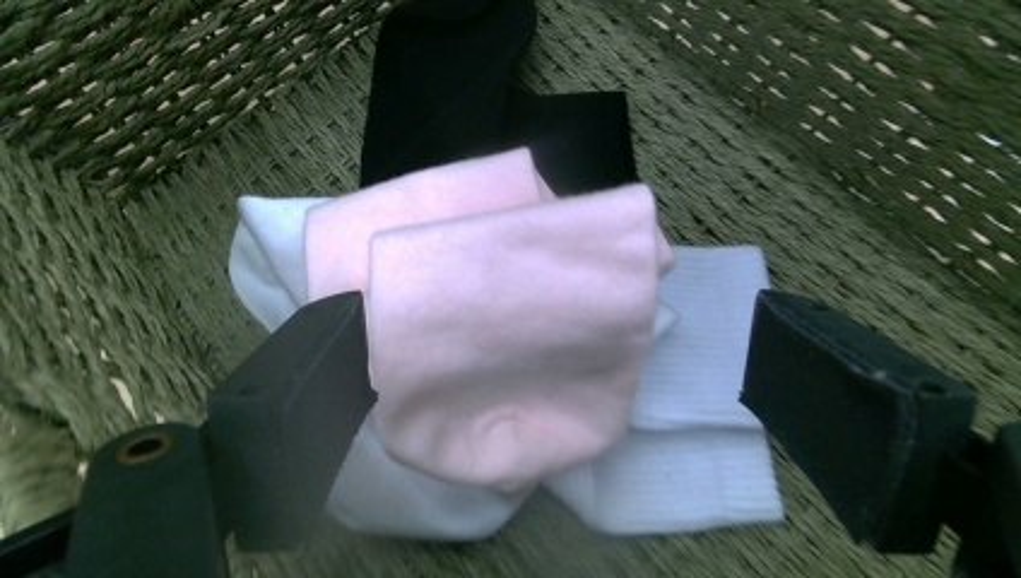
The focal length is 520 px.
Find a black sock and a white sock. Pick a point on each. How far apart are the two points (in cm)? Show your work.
Black sock: pixel (451, 97), depth: about 21.8 cm
White sock: pixel (704, 422), depth: about 17.5 cm
Gap across the image: about 15.4 cm
Depth gap = 21.8 - 17.5 = 4.3 cm
Straight-line distance = sqrt(gap across the image^2 + depth gap^2) = sqrt(15.4^2 + 4.3^2) = 16.0 cm
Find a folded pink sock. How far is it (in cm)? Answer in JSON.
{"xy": [518, 326], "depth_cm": 14.4}
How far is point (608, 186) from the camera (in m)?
0.220
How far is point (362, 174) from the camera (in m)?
0.233
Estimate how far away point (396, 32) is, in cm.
25.0
